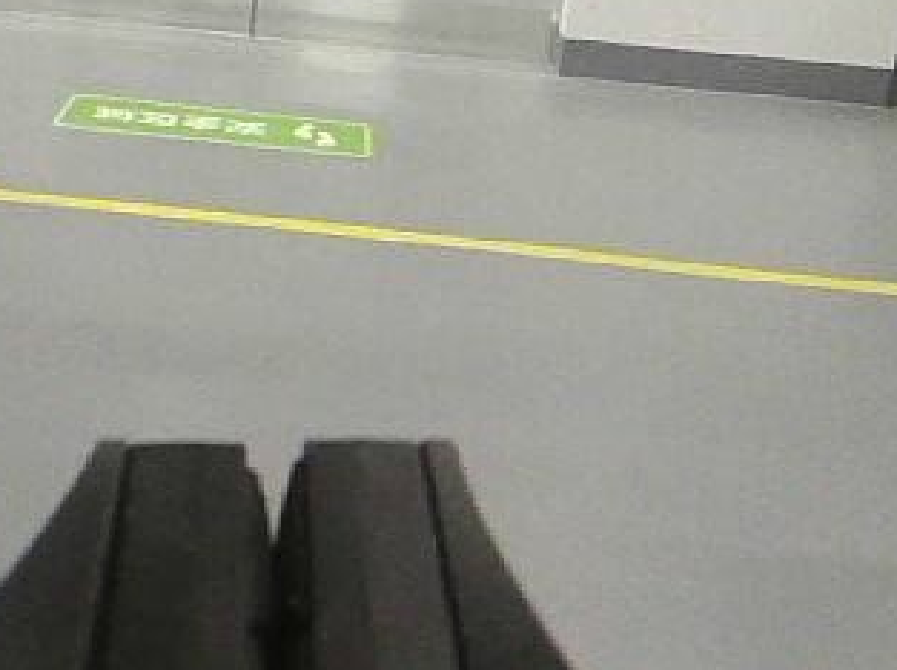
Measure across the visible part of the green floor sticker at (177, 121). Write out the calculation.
Physical size ≈ 76.3 cm
Edge pixels: (62, 109), (373, 142)
Size in the image = √((373 − 62)² + (142 − 109)²) = 313 px
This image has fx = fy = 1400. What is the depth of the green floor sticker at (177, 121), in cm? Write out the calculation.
Depth = focal length × physical size / size in the image = 1400 × 76.3 / 313 = 341.3 cm
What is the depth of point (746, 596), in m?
1.747
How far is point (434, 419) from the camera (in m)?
2.108
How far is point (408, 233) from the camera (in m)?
2.831
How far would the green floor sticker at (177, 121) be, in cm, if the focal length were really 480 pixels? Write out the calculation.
Depth = focal length × physical size / size in the image = 480 × 76.3 / 313 = 117.0 cm
